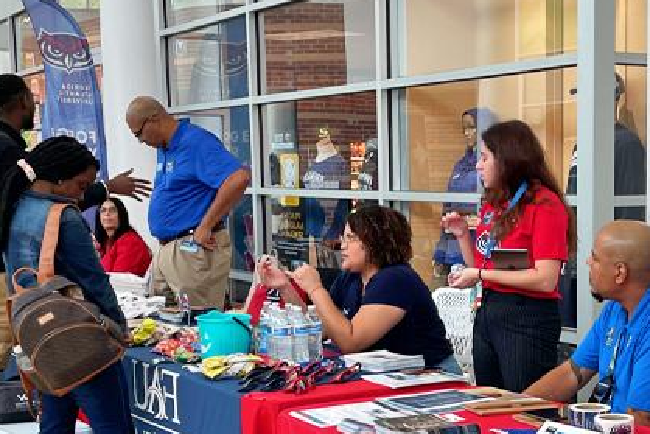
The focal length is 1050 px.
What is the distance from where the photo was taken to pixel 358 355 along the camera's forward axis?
333 centimetres

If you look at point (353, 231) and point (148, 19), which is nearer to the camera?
point (353, 231)

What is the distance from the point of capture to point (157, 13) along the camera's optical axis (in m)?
8.19

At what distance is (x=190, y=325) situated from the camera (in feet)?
13.4

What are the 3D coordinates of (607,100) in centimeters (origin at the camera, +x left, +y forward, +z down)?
(-109, 398, -45)

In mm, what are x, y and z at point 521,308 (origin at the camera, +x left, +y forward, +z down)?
(-654, 3447, 305)

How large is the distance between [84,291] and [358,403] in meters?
1.23

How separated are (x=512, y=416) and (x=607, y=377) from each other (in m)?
0.29

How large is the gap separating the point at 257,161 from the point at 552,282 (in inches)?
155

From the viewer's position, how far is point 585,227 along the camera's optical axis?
3.99 metres

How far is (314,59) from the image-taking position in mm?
6304

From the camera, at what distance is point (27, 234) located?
3.60 m

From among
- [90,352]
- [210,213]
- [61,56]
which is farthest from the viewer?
[61,56]

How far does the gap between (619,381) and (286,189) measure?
4.37 meters

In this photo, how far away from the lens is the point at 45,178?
358 centimetres

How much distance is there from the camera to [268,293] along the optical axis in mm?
3791

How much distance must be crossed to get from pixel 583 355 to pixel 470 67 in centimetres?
241

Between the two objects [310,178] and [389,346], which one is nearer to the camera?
[389,346]

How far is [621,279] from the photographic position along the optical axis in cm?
251

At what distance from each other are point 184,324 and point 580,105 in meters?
1.75

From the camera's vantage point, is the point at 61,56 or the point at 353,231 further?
the point at 61,56

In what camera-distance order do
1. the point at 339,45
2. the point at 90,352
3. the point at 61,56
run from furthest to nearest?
the point at 61,56, the point at 339,45, the point at 90,352

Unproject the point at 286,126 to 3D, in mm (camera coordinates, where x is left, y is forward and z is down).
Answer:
(230, 6733, -566)
